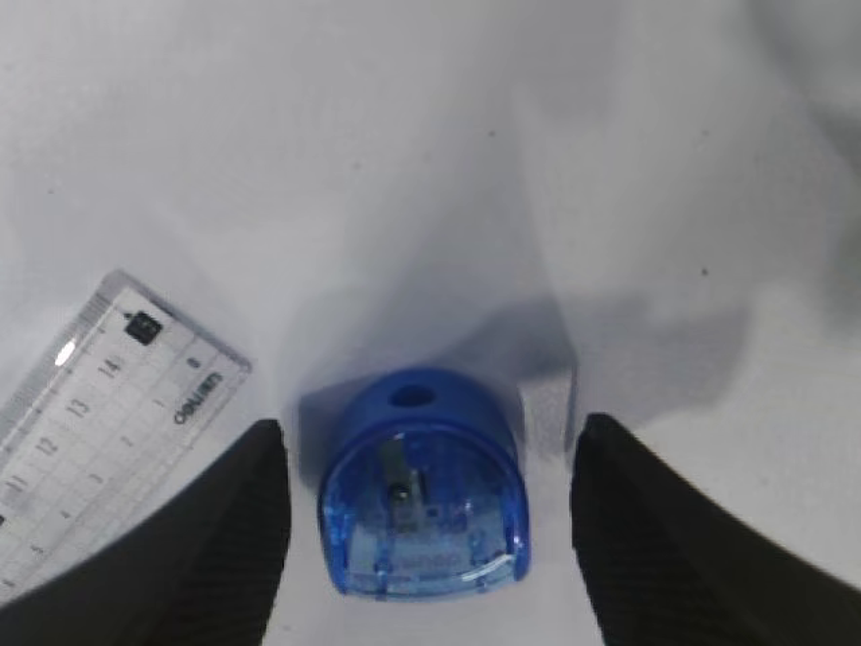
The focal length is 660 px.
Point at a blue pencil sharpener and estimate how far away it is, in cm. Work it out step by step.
Position in the image: (425, 510)
Endpoints: (405, 372), (434, 596)
Span in pixels = sqrt((434 - 405)^2 + (596 - 372)^2) = 226 px
True span: about 4.1 cm
Distance = focal length * true span / span in pixels = 660 * 4.1 / 226 = 12.0 cm
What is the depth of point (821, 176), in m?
0.111
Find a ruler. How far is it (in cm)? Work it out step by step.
Position in the image: (121, 396)
Endpoints: (11, 397), (146, 498)
Span in pixels = sqrt((146 - 11)^2 + (498 - 397)^2) = 169 px
True span: about 3.1 cm
Distance = focal length * true span / span in pixels = 660 * 3.1 / 169 = 12.1 cm
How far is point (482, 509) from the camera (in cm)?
11.4
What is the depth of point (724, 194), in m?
0.112
